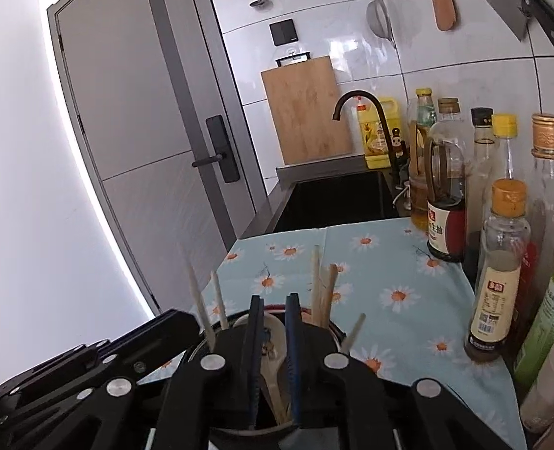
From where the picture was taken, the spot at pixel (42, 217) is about 1.115 meters away.
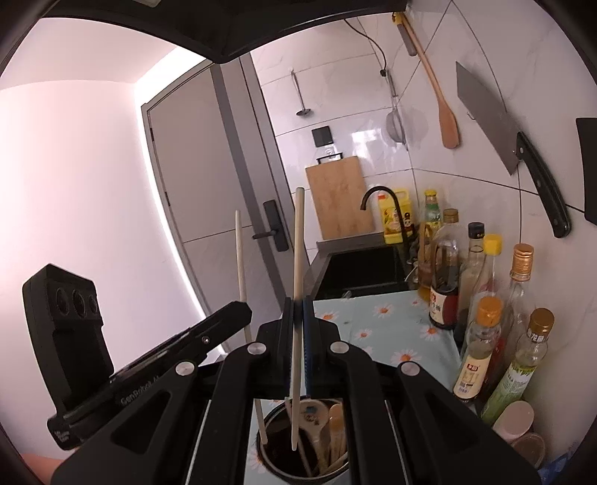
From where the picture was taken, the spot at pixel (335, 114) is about 0.914 meters away.
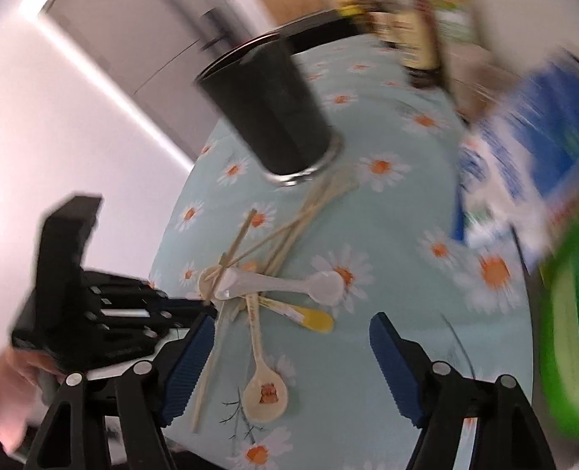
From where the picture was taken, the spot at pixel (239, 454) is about 0.146 meters away.
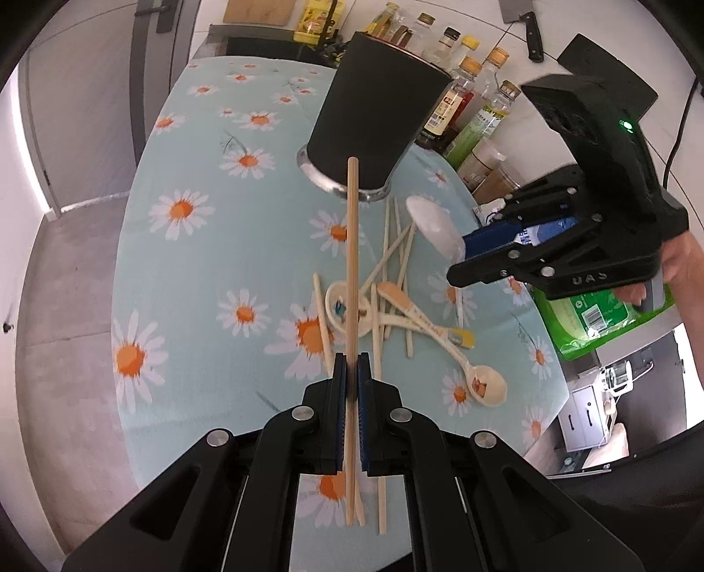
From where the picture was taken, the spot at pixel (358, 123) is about 0.212 meters away.
